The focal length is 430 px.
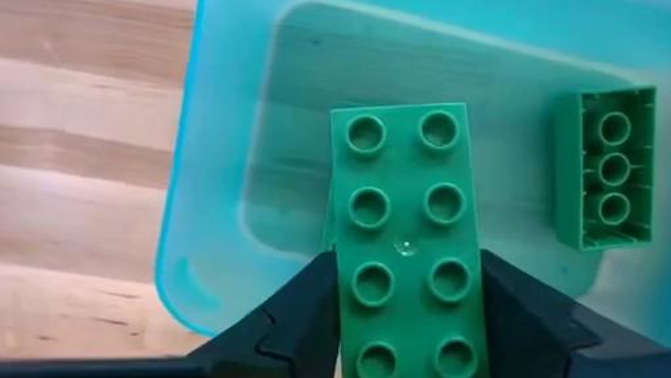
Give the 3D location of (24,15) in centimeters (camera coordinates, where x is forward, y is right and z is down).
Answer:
(18.3, -12.6, -7.1)

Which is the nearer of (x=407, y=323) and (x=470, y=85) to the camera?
(x=407, y=323)

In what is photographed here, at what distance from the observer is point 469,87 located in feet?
0.606

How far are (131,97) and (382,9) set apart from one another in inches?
4.42

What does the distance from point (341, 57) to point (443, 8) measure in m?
0.048

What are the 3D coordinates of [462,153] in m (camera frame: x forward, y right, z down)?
(0.096, 0.029, -0.008)

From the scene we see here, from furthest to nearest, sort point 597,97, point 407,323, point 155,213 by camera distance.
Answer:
point 155,213 > point 597,97 > point 407,323

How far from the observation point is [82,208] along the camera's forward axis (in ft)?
0.635

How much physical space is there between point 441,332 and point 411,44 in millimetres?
132

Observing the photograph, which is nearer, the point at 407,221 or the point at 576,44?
the point at 407,221

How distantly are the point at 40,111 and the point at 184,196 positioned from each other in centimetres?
6.8

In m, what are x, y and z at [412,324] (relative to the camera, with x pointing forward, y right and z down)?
(0.090, 0.017, 0.029)

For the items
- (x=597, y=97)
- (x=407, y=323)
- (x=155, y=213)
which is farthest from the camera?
(x=155, y=213)

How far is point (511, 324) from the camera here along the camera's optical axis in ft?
0.244

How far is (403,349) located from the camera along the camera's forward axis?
8.9 centimetres

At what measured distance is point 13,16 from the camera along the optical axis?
0.602ft

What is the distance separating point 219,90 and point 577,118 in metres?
0.149

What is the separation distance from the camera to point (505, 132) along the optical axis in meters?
0.187

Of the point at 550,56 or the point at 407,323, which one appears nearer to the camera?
the point at 407,323

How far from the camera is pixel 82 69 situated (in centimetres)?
18.6

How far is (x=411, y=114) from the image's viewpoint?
0.099m

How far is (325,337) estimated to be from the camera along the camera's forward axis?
8.2 cm
